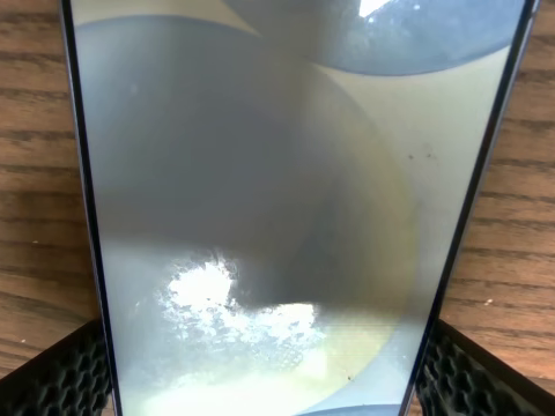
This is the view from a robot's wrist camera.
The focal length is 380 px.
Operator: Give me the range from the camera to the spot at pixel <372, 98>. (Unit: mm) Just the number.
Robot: 63
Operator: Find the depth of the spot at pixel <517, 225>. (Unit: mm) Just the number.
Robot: 87
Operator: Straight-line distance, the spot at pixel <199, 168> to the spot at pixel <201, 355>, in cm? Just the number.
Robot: 4.4
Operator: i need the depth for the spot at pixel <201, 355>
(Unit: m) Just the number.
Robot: 0.084
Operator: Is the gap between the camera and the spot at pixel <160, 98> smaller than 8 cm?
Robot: yes
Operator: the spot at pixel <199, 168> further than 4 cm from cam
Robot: yes
